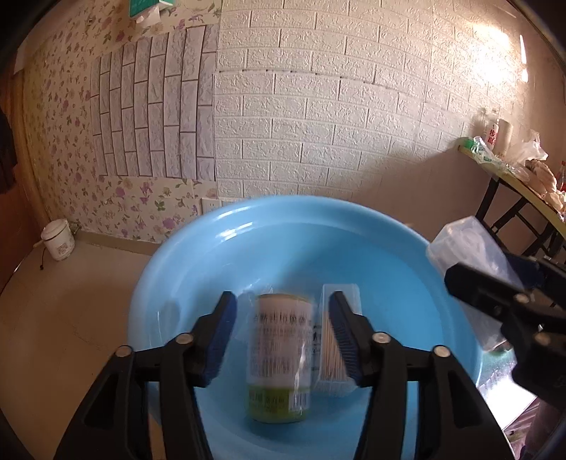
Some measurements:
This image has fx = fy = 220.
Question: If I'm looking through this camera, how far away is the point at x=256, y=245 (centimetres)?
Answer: 22.5 cm

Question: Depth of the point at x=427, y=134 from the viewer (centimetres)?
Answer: 56.8 cm

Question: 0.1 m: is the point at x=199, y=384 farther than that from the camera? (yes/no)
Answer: no

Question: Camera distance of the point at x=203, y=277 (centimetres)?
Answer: 18.2 cm

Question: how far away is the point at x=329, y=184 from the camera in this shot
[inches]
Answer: 29.0 in

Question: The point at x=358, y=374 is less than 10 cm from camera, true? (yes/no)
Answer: yes

